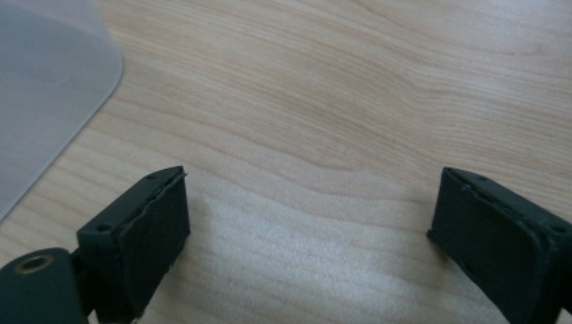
Q1. How much distance separates the camera from the point at column 533, row 185?
(A) 11 cm (B) 17 cm
A1. (A) 11 cm

Q2. Depth check: which is nearer the camera, the point at column 556, row 272 or the point at column 281, row 220?
(A) the point at column 281, row 220 (B) the point at column 556, row 272
A2. (B) the point at column 556, row 272

Q3. dist the point at column 533, row 185 to the point at column 235, row 153?
(A) 11 cm (B) 21 cm
A3. (A) 11 cm

Q4. the depth at the point at column 118, row 107?
(A) 8 cm (B) 12 cm (C) 19 cm
A4. (B) 12 cm

Q5. Report the depth value at the point at column 139, row 288.
(A) 13 cm (B) 6 cm
A5. (B) 6 cm

